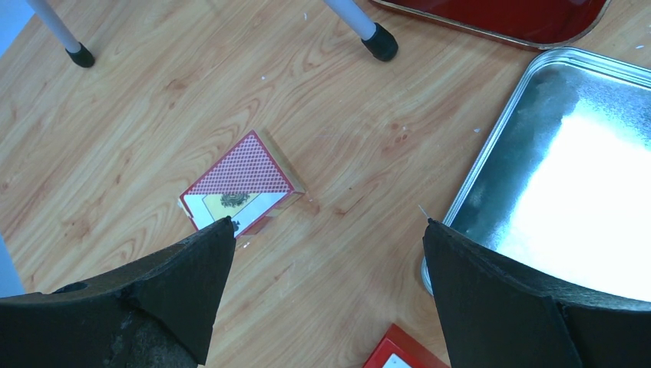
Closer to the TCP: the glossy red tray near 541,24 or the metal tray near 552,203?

the metal tray

